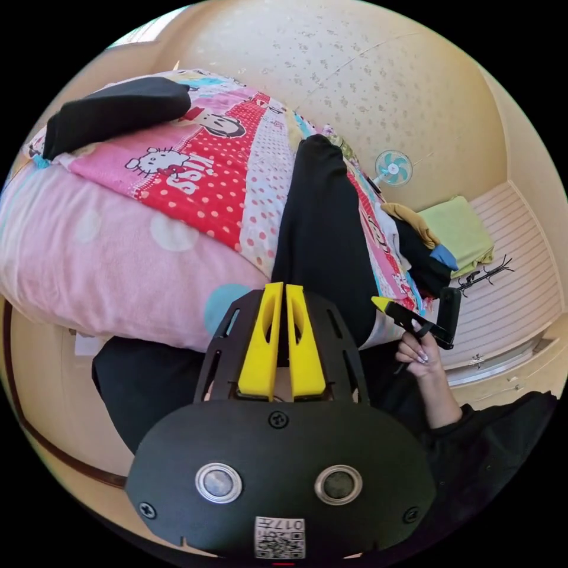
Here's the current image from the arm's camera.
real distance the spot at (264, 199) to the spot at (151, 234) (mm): 177
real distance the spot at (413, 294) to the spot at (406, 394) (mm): 646
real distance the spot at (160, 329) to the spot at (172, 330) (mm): 13
